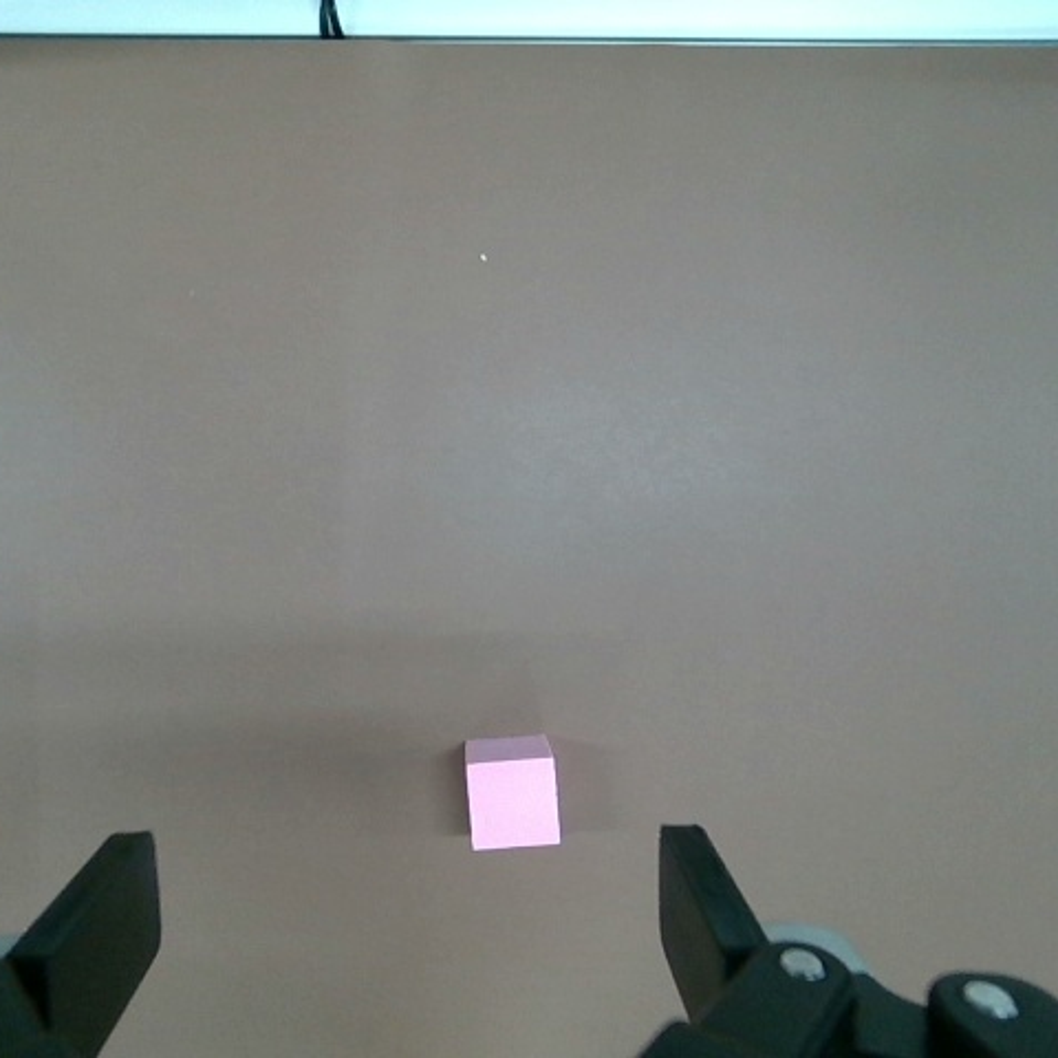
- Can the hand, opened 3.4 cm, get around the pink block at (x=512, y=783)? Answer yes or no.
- no
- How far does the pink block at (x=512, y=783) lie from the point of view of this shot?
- 58.2 cm
